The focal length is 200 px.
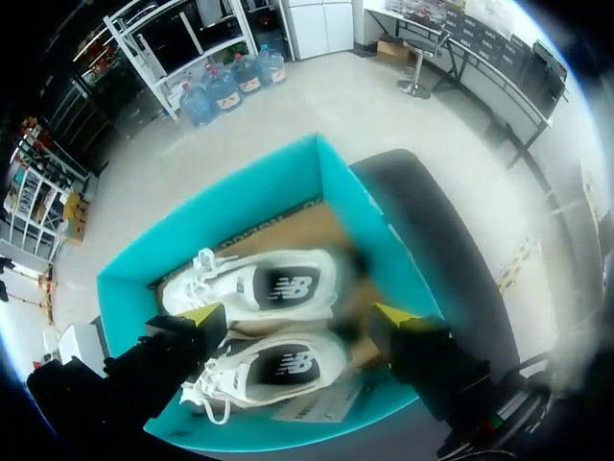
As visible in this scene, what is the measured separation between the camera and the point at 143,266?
0.254 m

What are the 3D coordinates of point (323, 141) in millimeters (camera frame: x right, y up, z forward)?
(24, 98, 202)

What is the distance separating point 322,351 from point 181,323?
0.474ft

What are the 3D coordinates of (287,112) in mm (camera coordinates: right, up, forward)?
(-117, 1012, 1497)

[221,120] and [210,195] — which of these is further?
[221,120]

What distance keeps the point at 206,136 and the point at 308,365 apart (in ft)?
6.393

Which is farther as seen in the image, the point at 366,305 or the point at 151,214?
the point at 151,214

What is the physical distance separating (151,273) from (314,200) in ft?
1.034

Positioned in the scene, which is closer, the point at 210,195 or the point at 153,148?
the point at 210,195

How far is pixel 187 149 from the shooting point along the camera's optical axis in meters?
1.583

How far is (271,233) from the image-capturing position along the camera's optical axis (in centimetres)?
33.2

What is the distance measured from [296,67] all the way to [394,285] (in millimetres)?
2497

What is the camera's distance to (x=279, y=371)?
0.546ft

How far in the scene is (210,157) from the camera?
1.483 m

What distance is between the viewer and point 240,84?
1532 millimetres

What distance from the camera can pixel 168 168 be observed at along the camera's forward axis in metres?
1.561

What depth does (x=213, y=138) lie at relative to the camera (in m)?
1.553

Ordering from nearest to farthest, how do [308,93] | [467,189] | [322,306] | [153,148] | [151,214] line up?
[322,306] < [467,189] < [151,214] < [308,93] < [153,148]

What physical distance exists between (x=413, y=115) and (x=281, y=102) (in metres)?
1.170

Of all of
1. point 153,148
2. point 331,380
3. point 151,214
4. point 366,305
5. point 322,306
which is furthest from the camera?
point 153,148

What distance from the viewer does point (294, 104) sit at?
152.4 cm

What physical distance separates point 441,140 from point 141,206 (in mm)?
2720

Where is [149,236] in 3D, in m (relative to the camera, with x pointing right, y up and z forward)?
(-0.197, -0.005, 0.210)
